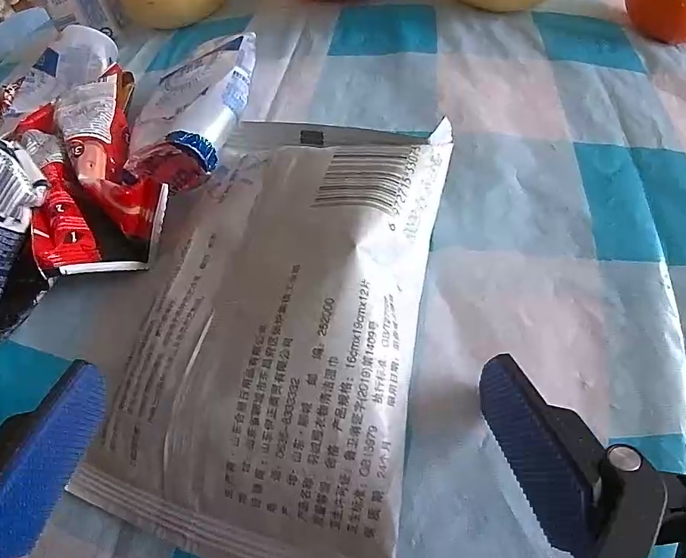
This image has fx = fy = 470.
Operator: What is the distance between the camera and the point at (394, 246)?
A) 18.4 centimeters
B) 42.4 centimeters
C) 28.0 centimeters
D) 12.2 centimeters
Robot: D
Operator: Of the point at (151, 32) and the point at (107, 430), which has the smaller depth?
A) the point at (151, 32)
B) the point at (107, 430)
Robot: B
Operator: Measure how far the point at (241, 396) and the point at (151, 32) are from each other.
A) 111.8 centimeters
B) 227.1 centimeters
C) 55.0 centimeters
D) 27.1 centimeters
Robot: D
Operator: For the log: distance between the point at (286, 498) and the point at (394, 246)?
A) 6.8 centimeters
B) 3.7 centimeters
Robot: A
Operator: Say the depth of the point at (351, 455).
A) 9.8 centimeters
B) 20.5 centimeters
C) 42.9 centimeters
Robot: A
Operator: What's the distance from my viewpoint to the point at (400, 111)?
A) 9.4 centimeters
B) 18.4 centimeters
Robot: B
Operator: If I'm looking through this camera, how far away is the point at (241, 396)?
A) 2.8 centimeters
B) 1.4 centimeters
C) 10.7 centimeters
D) 5.5 centimeters
Robot: C
Operator: How far away does the point at (286, 498) sit from the point where this was shot?
A) 6.9 centimeters
B) 13.6 centimeters
C) 19.1 centimeters
D) 9.7 centimeters
Robot: D
